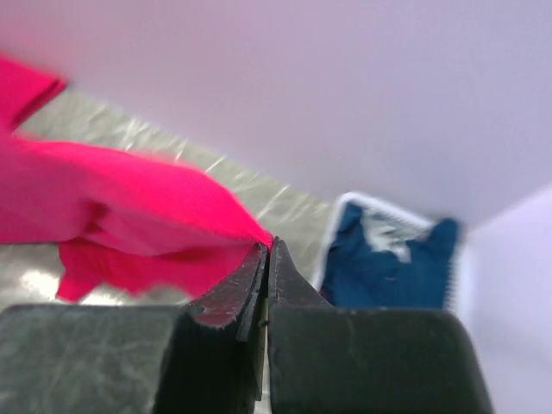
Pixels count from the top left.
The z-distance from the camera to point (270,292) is 8.9 cm.
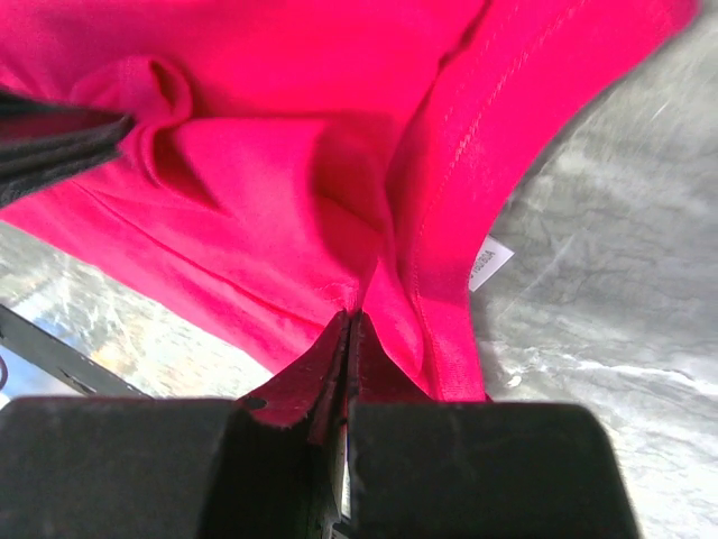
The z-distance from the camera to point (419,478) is 3.0 cm.
